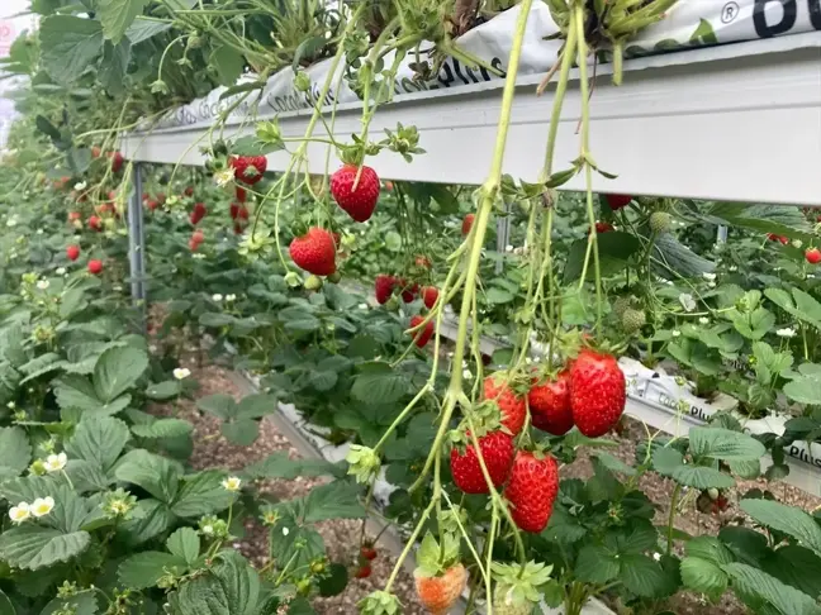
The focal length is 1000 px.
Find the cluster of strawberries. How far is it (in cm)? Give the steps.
Location: (549, 414)
Edge pixels: (477, 492), (613, 357)
Size in the image = sqrt((613 - 477)^2 + (492 - 357)^2) = 192 px
Physical size: about 9.7 cm
Depth = focal length * physical size / size in the image = 1000 * 9.7 / 192 = 50.5 cm
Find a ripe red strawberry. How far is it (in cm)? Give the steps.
Location: (597, 392)
Edge pixels: (594, 351), (597, 437)
Size in the image = sqrt((597 - 594)^2 + (437 - 351)^2) = 86 px
Physical size: about 4.3 cm
Depth = focal length * physical size / size in the image = 1000 * 4.3 / 86 = 50.0 cm
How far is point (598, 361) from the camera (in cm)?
49.9
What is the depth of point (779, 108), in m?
0.464
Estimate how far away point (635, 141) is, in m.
0.526
